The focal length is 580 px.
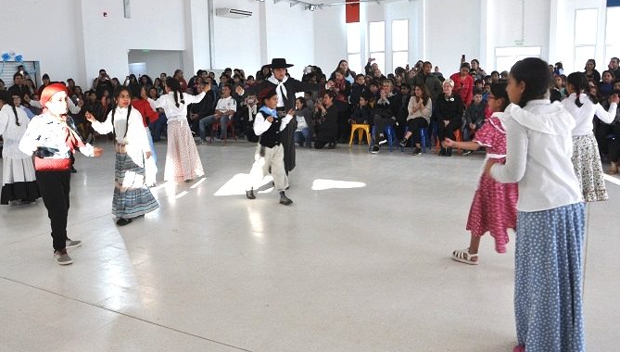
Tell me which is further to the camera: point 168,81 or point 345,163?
point 345,163

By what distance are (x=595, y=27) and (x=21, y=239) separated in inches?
606

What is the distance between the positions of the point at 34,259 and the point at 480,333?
10.9ft

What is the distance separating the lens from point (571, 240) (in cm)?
234

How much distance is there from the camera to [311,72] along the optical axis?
37.4 ft

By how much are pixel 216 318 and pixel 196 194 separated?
3.45 metres

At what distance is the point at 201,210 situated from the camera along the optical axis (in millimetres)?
5770

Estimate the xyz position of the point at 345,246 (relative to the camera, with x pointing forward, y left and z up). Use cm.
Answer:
(447, -27, -55)

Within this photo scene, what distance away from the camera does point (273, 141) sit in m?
5.84

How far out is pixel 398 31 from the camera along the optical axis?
61.3 feet

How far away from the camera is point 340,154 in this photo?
9351mm

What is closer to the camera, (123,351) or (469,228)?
(123,351)

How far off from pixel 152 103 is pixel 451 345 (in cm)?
674

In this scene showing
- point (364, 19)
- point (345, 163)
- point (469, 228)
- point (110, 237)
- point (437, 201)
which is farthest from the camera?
point (364, 19)

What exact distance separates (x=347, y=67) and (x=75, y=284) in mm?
8392

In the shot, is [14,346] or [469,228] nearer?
[14,346]

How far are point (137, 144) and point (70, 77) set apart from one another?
8.33 meters

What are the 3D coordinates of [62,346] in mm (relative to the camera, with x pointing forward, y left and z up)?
(2946, 1271, -878)

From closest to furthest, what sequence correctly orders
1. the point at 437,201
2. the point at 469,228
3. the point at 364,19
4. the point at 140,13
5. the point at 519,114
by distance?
the point at 519,114 → the point at 469,228 → the point at 437,201 → the point at 140,13 → the point at 364,19

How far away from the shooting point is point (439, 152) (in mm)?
9059

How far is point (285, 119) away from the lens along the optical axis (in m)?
5.72

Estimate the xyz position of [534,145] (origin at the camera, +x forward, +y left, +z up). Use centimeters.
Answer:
(233, -90, 12)

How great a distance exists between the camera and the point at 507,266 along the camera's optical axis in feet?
12.9
